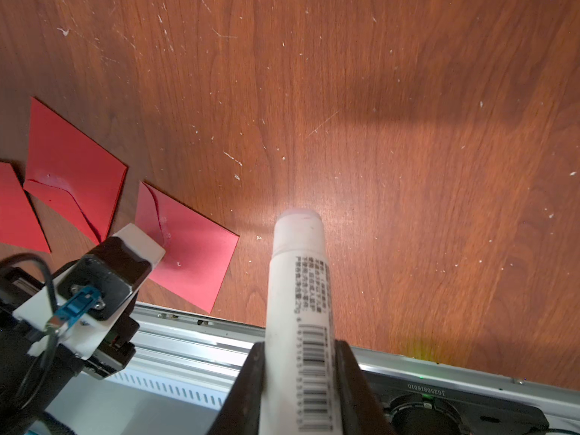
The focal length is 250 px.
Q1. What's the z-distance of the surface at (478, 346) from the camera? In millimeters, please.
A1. The camera is 212mm from the surface at (478, 346).

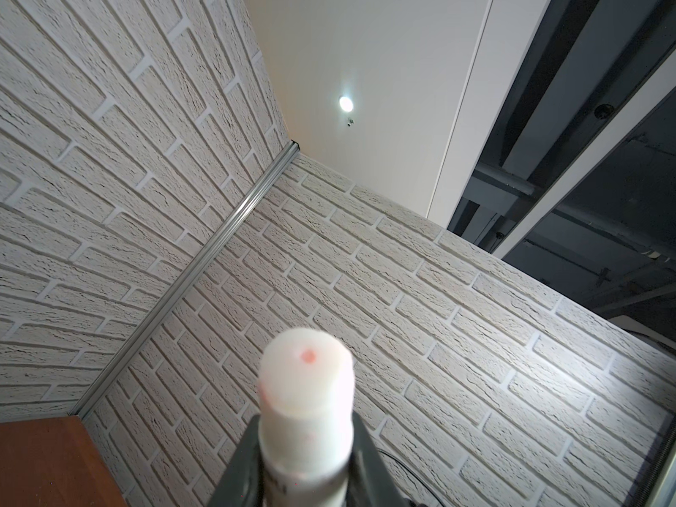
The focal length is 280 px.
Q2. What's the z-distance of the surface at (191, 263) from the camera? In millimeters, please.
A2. The camera is 764mm from the surface at (191, 263).

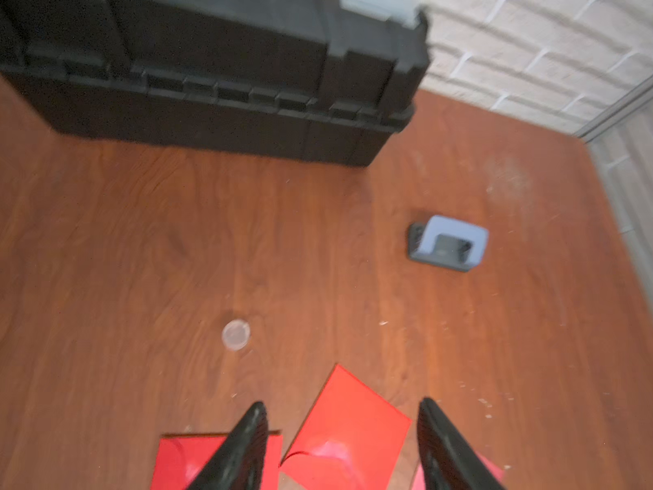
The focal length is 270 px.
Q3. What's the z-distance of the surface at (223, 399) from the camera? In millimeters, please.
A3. The camera is 283mm from the surface at (223, 399).

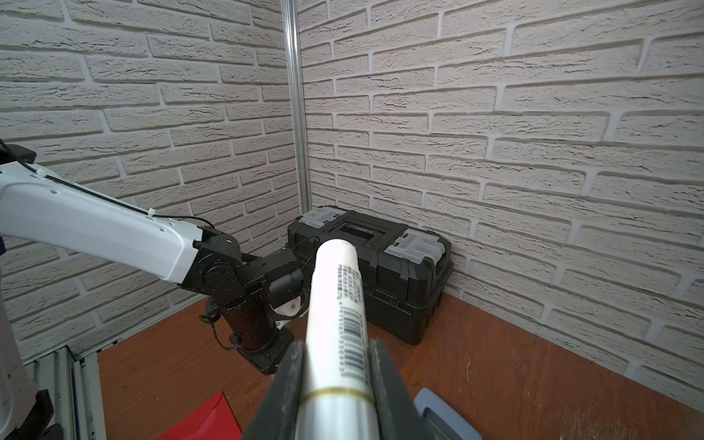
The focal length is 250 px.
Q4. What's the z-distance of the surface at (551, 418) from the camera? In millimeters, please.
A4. The camera is 409mm from the surface at (551, 418).

